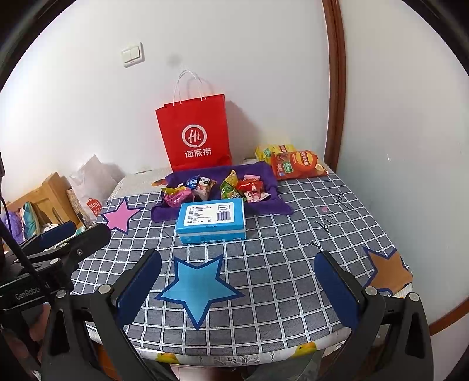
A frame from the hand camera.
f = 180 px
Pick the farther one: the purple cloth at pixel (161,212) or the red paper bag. The red paper bag.
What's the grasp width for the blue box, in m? 0.098 m.
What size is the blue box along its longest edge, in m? 0.157 m.
